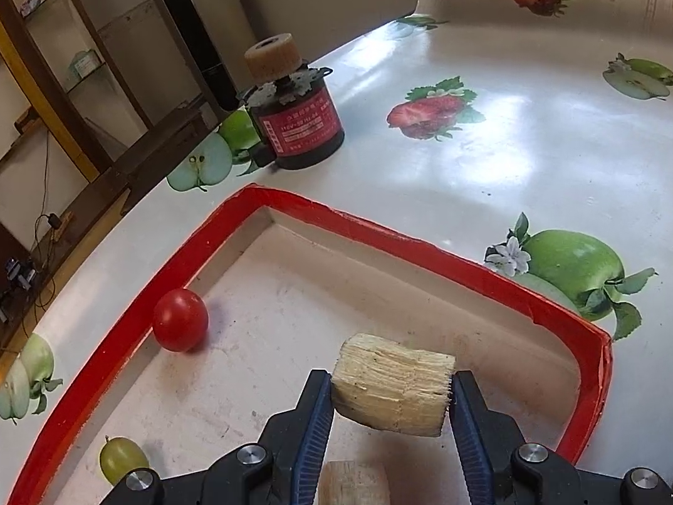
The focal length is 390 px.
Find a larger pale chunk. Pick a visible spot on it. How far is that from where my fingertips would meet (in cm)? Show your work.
Where the fingertips would meet: at (392, 388), depth ≈ 12.9 cm
Larger pale chunk: at (391, 390), depth ≈ 11.3 cm
Forward = object depth - fingertip depth = 11.3 - 12.9 = -1.6 cm
Right of the fingertips ≈ 0.0 cm
Down from the fingertips ≈ -0.4 cm
Distance = √(forward² + right² + down²) = √((-1.6)² + 0.0² + (-0.4)²) = 1.6 cm
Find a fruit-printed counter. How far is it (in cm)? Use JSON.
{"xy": [598, 151], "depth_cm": 20.4}
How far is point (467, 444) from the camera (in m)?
0.094
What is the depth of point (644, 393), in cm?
12.4
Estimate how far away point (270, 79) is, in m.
0.214
